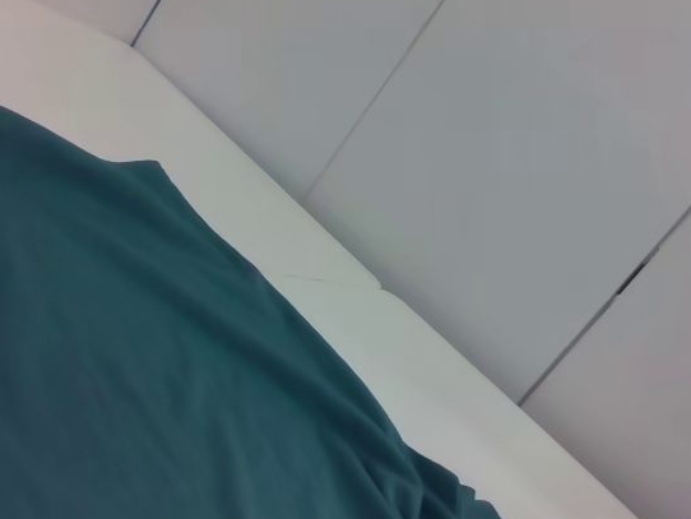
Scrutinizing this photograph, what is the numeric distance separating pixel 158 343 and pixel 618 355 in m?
0.561

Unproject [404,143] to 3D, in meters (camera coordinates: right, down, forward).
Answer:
(0.075, -0.148, 0.989)

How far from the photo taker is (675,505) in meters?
0.814

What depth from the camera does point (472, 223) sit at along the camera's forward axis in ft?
3.078

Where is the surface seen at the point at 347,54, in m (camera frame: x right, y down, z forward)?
(0.002, -0.274, 1.037)

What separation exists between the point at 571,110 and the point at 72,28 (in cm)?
66.5

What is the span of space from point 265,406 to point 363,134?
0.596 meters

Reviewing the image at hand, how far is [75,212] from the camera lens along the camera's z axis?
21.42 inches

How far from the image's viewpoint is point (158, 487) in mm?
354

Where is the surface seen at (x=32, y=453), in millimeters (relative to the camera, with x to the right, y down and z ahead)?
(-131, 81, 322)

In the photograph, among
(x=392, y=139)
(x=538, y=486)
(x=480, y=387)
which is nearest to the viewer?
(x=538, y=486)

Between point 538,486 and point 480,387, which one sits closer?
point 538,486

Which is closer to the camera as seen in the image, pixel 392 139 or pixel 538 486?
pixel 538 486

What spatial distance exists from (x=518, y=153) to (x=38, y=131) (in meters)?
0.556

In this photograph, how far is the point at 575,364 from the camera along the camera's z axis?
87.1 cm

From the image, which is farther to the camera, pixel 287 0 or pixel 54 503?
pixel 287 0

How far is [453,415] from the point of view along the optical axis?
70.7 cm

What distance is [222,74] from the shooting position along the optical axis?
1135mm

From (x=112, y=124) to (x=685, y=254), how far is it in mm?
607

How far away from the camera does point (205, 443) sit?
1.341ft

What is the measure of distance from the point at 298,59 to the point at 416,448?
2.139 feet

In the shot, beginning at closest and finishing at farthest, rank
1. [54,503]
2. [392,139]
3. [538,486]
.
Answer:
[54,503]
[538,486]
[392,139]

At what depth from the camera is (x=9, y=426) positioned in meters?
0.327
